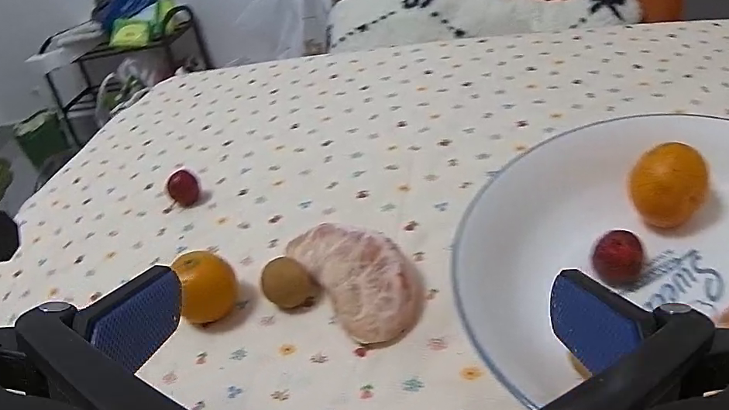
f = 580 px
To centre the orange seen at (671, 176) in the photo, should the orange seen at (671, 176) be slid left or right, as seen from the camera?
Answer:
left
Which way does the small red fruit seen at (619, 253) slide in the picture if it's pulled toward the brown round fruit seen at (288, 284), left or right?
Answer:
left
Which is safer from a crop that removes the bottom part of the photo, the orange seen at (671, 176) or the brown round fruit seen at (288, 284)?
Answer:
the orange
With col = int(2 * x / width), which index would the orange seen at (671, 176) get, column 1 or column 0?
Answer:
column 1
